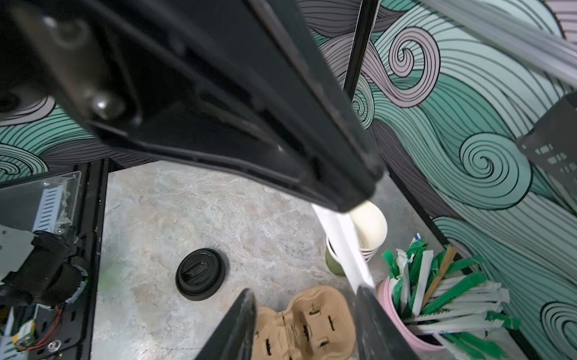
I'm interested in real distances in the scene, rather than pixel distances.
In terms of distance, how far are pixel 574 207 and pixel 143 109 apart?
55.5 centimetres

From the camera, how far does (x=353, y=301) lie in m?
0.090

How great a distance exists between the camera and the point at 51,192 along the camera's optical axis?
1.925 feet

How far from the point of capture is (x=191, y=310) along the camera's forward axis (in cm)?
45.3

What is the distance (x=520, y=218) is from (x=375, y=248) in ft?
1.009

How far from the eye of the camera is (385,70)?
61.2 cm

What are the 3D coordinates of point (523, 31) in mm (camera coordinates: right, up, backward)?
(351, 208, -312)

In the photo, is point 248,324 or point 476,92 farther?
point 476,92

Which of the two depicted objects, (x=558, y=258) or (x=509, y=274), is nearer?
(x=558, y=258)

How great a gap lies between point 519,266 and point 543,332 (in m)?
0.119

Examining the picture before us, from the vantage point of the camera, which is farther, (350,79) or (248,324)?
(350,79)

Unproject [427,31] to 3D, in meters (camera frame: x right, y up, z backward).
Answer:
(0.301, 0.303, -0.469)

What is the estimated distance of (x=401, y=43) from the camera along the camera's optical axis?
538 millimetres

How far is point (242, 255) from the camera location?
0.513 metres

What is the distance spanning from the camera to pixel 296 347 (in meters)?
0.367

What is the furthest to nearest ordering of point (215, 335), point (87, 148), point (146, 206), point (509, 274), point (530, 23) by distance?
point (87, 148) > point (146, 206) > point (509, 274) > point (530, 23) > point (215, 335)

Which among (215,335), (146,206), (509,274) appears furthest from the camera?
(146,206)

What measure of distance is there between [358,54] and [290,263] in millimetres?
586

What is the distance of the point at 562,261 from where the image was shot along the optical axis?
36.1 centimetres

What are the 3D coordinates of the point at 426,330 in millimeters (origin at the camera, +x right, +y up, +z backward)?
(193, -195, -316)

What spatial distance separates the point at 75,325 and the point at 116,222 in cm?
18.8

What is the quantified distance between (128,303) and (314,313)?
1.132 feet

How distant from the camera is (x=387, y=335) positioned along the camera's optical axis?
67 millimetres
